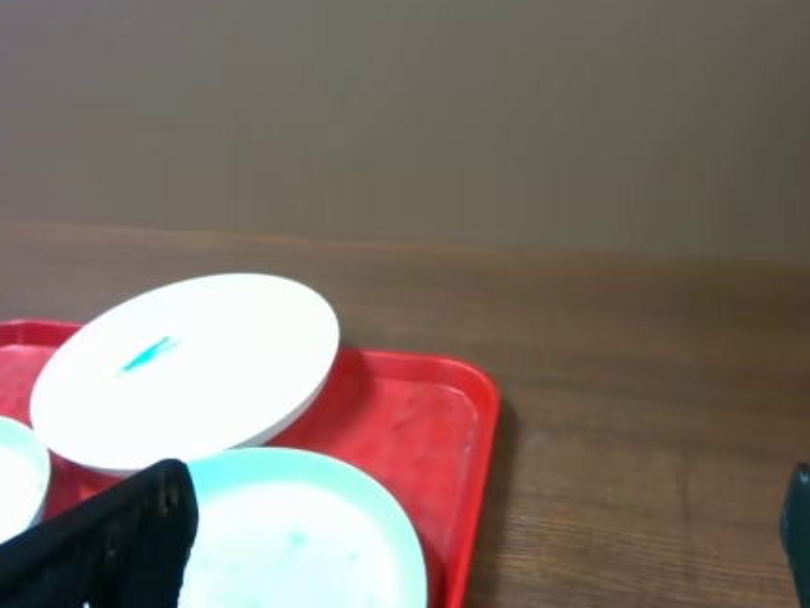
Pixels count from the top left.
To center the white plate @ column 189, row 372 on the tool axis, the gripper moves 0.21 meters to the left and 0.17 meters down.
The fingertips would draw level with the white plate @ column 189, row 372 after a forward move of 0.27 meters.
